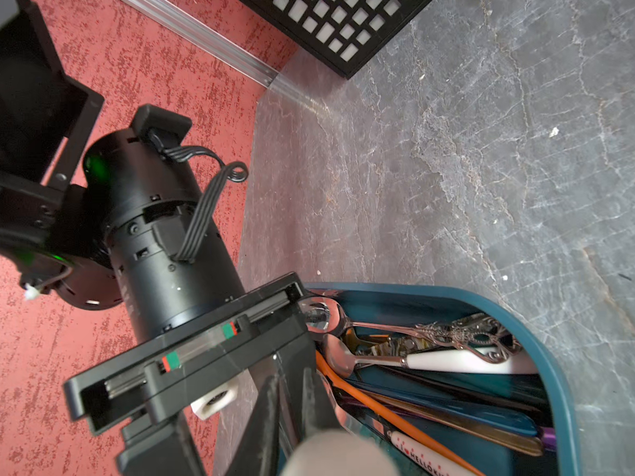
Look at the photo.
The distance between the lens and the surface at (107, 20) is forty-eight centimetres.
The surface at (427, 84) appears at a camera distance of twenty-eight centimetres.
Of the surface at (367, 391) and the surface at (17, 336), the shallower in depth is the surface at (367, 391).
